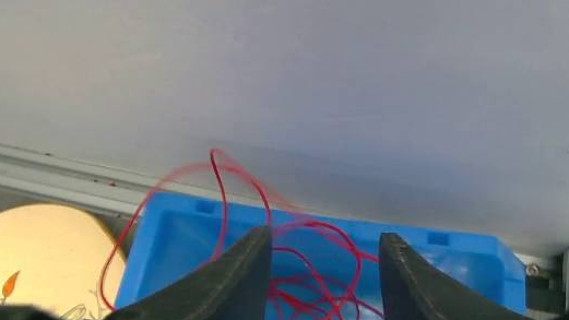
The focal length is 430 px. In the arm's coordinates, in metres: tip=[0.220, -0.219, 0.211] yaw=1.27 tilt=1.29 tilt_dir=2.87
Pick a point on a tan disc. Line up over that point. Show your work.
Tan disc: pixel (44, 252)
Where the gripper would land: (355, 316)
Offset right in the image ≈ -0.252 m
Offset up in the image ≈ 0.047 m
Image right, in the arm's axes = (cos(yaw), sin(yaw)) = (cos(1.27), sin(1.27)) = (0.296, 0.955)
Image up, in the arm's axes = (-sin(yaw), cos(yaw)) = (-0.955, 0.296)
Move = offset right × image right + offset up × image up = -0.252 × (0.296, 0.955) + 0.047 × (-0.955, 0.296) = (-0.119, -0.227) m
Target = tip + move = (0.220, -0.219) + (-0.119, -0.227) = (0.101, -0.446) m
Distance to move = √((-0.119)² + (-0.227)²) = 0.256 m
Lined up before moving (within 0.02 m)? 0.256 ≥ 0.02, so no
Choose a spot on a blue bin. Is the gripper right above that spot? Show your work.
Blue bin: pixel (180, 225)
Where the gripper would land: (355, 316)
Offset right in the image ≈ -0.101 m
Offset up in the image ≈ 0.042 m
Image right, in the arm's axes = (cos(yaw), sin(yaw)) = (cos(1.27), sin(1.27)) = (0.296, 0.955)
Image up, in the arm's axes = (-sin(yaw), cos(yaw)) = (-0.955, 0.296)
Move = offset right × image right + offset up × image up = -0.101 × (0.296, 0.955) + 0.042 × (-0.955, 0.296) = (-0.070, -0.084) m
Target = tip + move = (0.220, -0.219) + (-0.070, -0.084) = (0.150, -0.303) m
Distance to move = √((-0.070)² + (-0.084)²) = 0.109 m
Lined up (within 0.02 m)? 0.109 ≥ 0.02, so no
